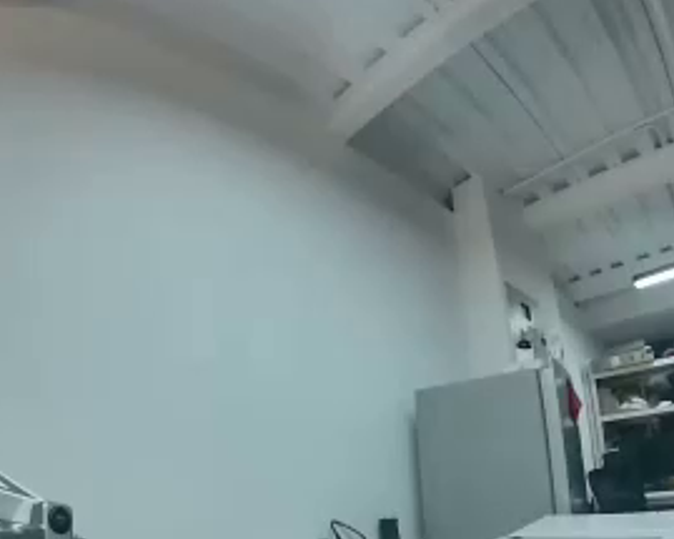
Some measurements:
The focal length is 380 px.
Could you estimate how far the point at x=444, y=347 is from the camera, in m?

1.84

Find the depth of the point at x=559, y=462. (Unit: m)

0.92

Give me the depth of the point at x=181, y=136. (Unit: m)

1.43

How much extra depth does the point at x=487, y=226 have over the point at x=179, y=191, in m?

0.88

